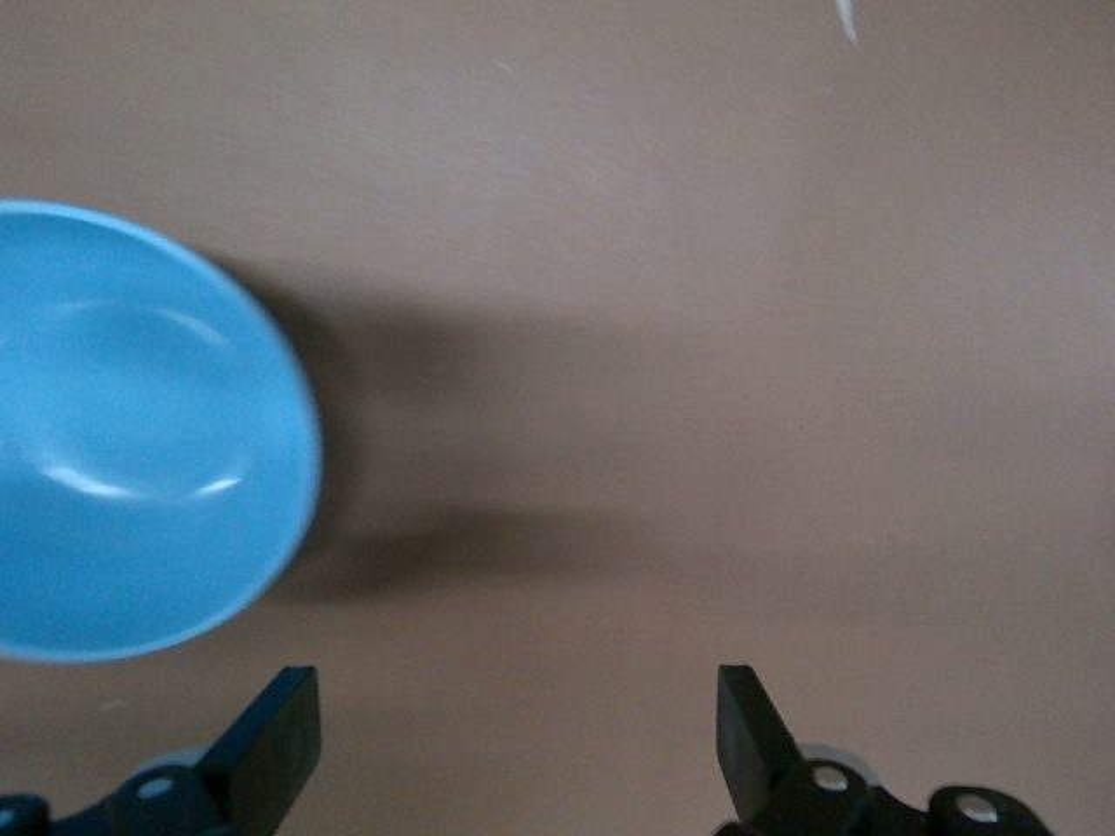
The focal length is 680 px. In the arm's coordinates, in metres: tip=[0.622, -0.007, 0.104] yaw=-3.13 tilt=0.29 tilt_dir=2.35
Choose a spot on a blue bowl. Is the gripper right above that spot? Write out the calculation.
Blue bowl: at (124, 436)
Where the gripper would land: (479, 505)
Offset right in the picture ≈ -0.118 m
Offset up in the picture ≈ 0.041 m
Picture right, in the arm's axes = (cos(yaw), sin(yaw)) = (cos(-3.13), sin(-3.13)) = (-1.000, -0.012)
Picture up, in the arm's axes = (-sin(yaw), cos(yaw)) = (0.012, -1.000)
Move = offset right * picture right + offset up * picture up = -0.118 * (-1.000, -0.012) + 0.041 * (0.012, -1.000) = (0.118, -0.040) m
New position = tip + move = (0.622, -0.007) + (0.118, -0.040) = (0.740, -0.047) m
Distance to move = sqrt(0.118^2 + (-0.040)^2) = 0.125 m
Lined up (within 0.02 m)? 0.125 >= 0.02, so no
